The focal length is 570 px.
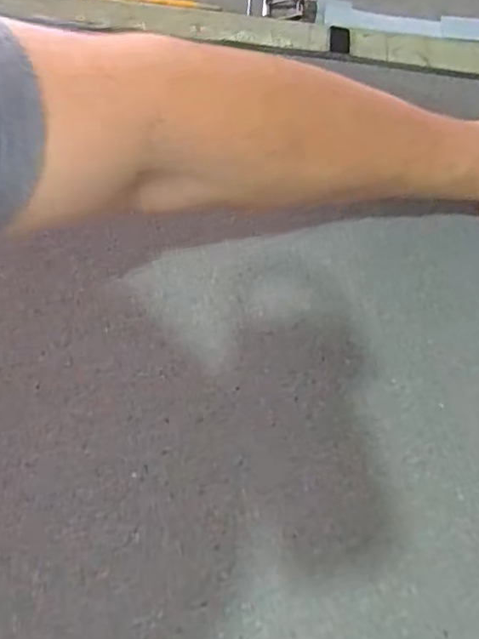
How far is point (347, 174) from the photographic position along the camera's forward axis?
0.283m

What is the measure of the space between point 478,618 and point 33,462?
0.256 meters

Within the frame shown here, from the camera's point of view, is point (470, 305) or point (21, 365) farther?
point (470, 305)

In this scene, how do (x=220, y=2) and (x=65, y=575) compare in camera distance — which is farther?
(x=220, y=2)

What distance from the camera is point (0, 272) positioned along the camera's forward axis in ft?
1.167

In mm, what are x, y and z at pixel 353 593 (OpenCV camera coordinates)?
(59, 141, 346)

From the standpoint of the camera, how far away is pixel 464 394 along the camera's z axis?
378mm

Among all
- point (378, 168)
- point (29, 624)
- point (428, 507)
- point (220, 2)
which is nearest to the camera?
point (378, 168)

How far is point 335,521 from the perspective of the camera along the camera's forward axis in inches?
13.86

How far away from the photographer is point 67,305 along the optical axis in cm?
35.9

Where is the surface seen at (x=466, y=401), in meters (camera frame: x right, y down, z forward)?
(0.136, 0.044, 0.377)

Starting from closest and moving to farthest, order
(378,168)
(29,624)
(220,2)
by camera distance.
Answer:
(378,168) < (29,624) < (220,2)

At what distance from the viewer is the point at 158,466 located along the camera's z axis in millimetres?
348

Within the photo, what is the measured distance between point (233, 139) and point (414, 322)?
19.8 cm

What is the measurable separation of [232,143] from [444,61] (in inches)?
10.98

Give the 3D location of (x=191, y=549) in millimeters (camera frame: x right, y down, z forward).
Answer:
(-28, 122, 343)

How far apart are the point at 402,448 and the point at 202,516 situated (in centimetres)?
12.3

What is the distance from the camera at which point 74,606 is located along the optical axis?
332 mm

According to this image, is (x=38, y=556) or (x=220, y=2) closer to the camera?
(x=38, y=556)

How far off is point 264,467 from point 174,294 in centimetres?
11.4

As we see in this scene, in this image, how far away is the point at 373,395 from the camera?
0.369m

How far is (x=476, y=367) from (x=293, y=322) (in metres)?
0.116

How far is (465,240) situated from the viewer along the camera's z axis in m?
0.392
